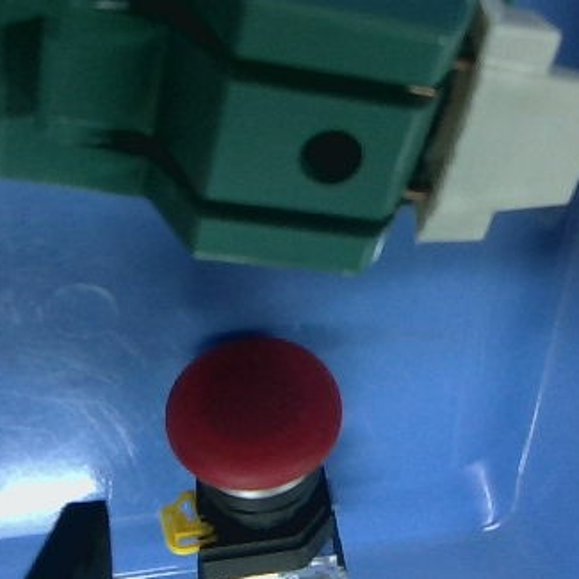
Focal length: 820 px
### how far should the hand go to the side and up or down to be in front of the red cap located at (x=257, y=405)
I'd say 2.0 cm left and 1.6 cm up.

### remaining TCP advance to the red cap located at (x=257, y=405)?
1.6 cm ahead.

